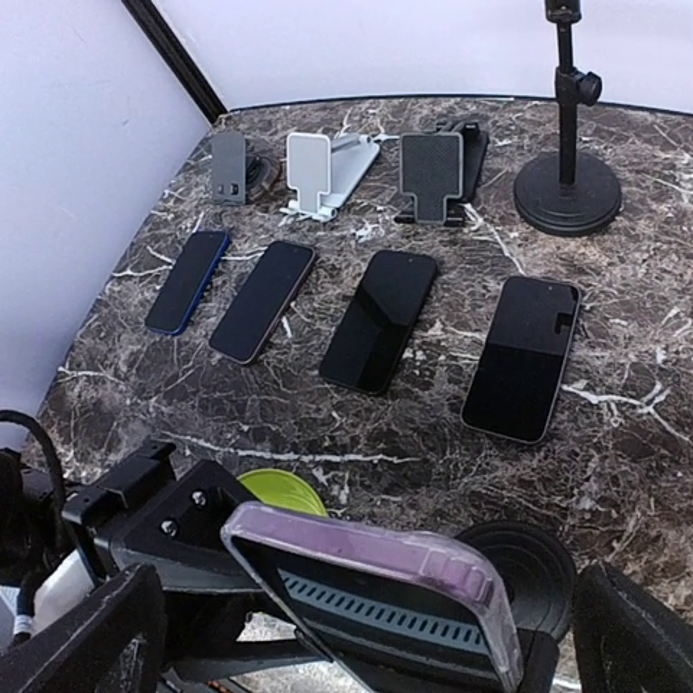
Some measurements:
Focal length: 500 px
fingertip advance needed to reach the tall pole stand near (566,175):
40.2 cm
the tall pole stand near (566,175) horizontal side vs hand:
Right
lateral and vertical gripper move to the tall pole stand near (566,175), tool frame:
Right by 19.2 cm, then up by 5.1 cm
